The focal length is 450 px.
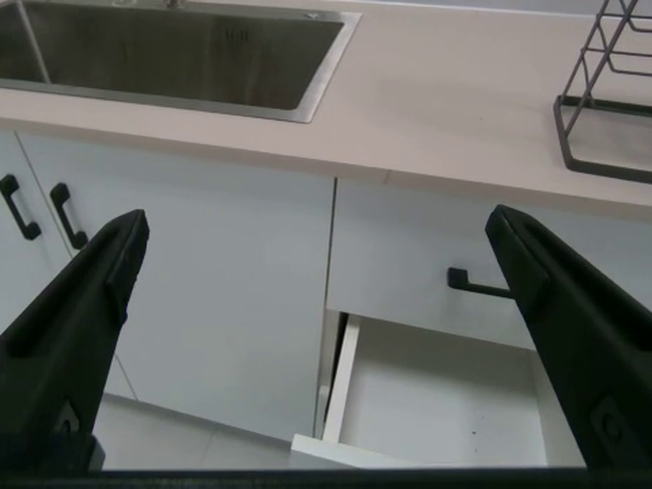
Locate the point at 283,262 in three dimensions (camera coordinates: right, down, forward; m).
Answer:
(-0.055, 0.024, 0.557)

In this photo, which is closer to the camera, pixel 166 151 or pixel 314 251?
pixel 166 151

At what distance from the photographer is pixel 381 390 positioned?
0.709 metres

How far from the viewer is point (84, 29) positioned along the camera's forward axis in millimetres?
863

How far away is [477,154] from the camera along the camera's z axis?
457mm

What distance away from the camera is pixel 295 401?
77.2cm

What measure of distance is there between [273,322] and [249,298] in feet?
0.184

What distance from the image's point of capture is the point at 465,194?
1.405ft

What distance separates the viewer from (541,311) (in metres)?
0.111

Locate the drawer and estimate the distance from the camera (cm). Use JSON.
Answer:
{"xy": [440, 394], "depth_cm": 71.3}

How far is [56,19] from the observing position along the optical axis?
2.823 ft

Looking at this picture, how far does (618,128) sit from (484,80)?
172mm

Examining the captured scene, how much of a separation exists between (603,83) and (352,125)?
38.5 centimetres

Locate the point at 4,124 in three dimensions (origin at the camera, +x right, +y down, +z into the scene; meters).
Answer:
(-0.371, -0.139, 0.479)

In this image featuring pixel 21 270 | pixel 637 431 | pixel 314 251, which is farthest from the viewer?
pixel 21 270

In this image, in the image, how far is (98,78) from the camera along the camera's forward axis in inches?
36.15

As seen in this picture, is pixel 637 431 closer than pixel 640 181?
Yes

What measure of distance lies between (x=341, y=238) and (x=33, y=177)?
1.350 ft
